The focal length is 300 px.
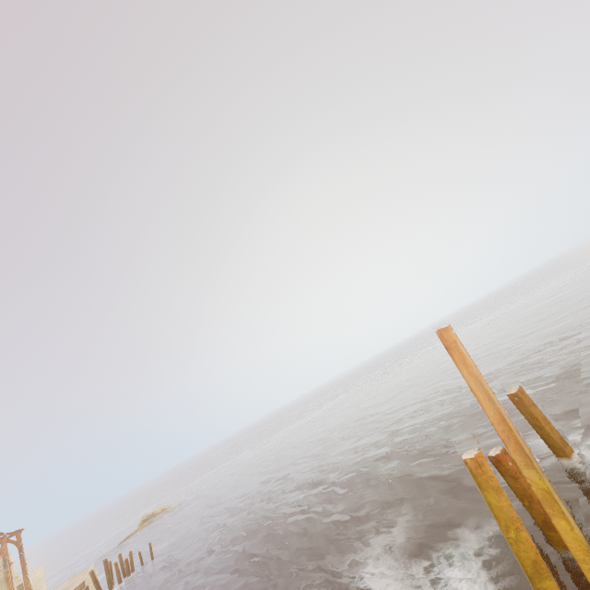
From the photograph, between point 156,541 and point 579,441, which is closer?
point 579,441

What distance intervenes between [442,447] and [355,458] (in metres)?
8.60

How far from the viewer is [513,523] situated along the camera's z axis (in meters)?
5.53

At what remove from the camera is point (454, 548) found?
30.4 feet

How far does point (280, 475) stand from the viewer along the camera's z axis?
104ft

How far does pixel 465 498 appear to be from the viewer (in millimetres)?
11344

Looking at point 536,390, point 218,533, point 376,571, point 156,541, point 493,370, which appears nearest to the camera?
point 376,571

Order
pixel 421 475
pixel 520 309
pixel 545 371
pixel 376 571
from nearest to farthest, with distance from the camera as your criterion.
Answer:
pixel 376 571 → pixel 421 475 → pixel 545 371 → pixel 520 309

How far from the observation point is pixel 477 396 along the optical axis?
6414mm

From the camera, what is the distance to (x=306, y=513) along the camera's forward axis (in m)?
18.1

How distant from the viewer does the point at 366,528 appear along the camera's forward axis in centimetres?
1294

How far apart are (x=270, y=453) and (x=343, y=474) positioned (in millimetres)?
35440

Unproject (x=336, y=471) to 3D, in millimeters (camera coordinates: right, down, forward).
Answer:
(3175, 13661, 22828)

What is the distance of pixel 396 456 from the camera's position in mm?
19109

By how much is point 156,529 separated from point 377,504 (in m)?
39.4

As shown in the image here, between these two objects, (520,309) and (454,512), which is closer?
(454,512)

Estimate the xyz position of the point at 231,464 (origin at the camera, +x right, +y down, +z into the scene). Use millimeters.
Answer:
(-14851, 39782, 69375)

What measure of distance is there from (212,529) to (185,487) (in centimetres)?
6079

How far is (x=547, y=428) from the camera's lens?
888cm

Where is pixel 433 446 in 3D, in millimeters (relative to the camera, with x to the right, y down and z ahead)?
(8260, 9028, 17562)

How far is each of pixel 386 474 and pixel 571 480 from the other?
9812 millimetres

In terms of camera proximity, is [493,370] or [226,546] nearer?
[226,546]

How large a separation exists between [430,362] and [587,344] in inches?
1447
